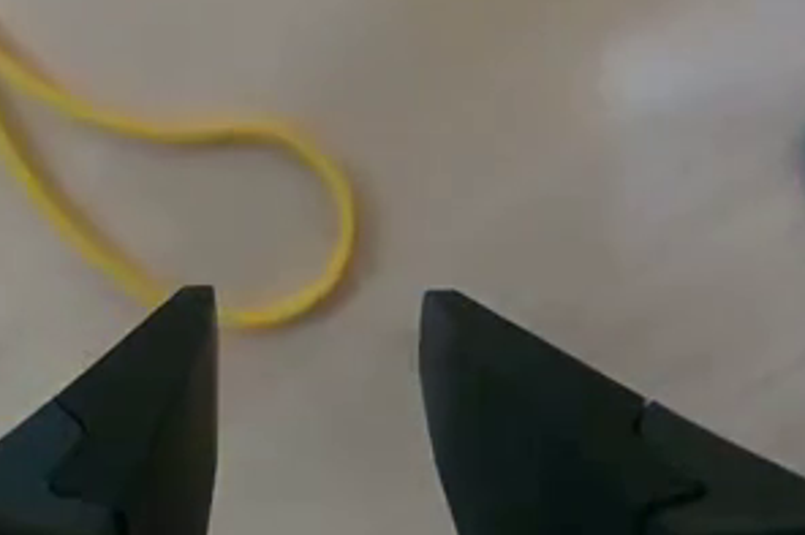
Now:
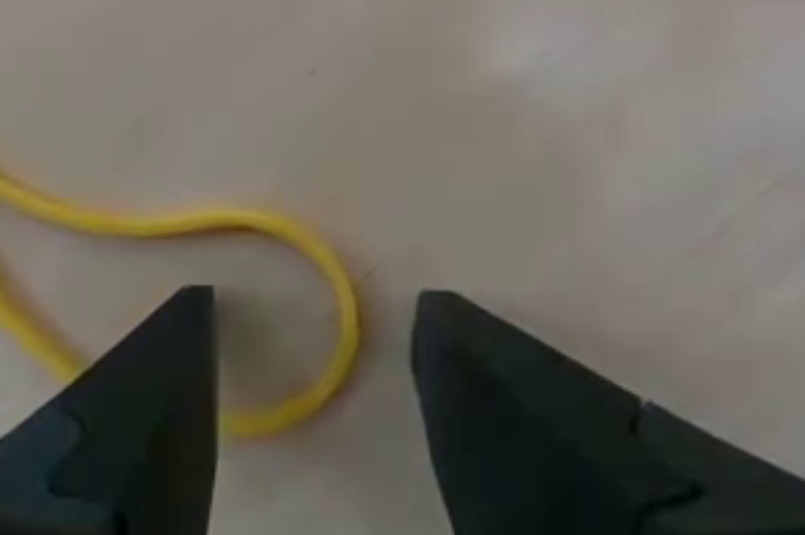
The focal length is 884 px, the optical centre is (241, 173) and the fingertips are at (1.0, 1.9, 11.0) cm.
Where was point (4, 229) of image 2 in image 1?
[50, 132]
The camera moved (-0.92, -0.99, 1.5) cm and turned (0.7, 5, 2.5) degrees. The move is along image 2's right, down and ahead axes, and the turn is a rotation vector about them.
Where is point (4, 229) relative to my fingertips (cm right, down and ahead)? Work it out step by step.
In image 1: (50, 132)
Lens distortion: small
With the camera's turn undone = (50, 132) rotated by (-0.7, -5, -2.5) degrees = (-34, 152)
Shift in y = 152 − 229 = -77 px
Pixels from centre = 152 − 173 = -21 px
Depth = (focal length × move down − pixels from centre × move ahead) ÷ shift = (884 × (-0.99) − (-21) × 1.5) ÷ (-77) = (-875.16 − (-31.5)) ÷ (-77) = -843.66 ÷ (-77) = 11.0 cm
Right of the camera = (x − centre x) × depth ÷ focal length = (4 − 241) × 11.0 ÷ 884 = -2.9 cm
Down from the camera = (y − centre y) × depth ÷ focal length = (229 − 173) × 11.0 ÷ 884 = 0.7 cm
From the fingertips = (right, down, depth) − fingertips = (-2.9, 0.7, 11.0) − (1.0, 1.9, 11.0) = (-3.9, -1.2, 0.0) cm
Would closing now pinch that exact spot? maybe
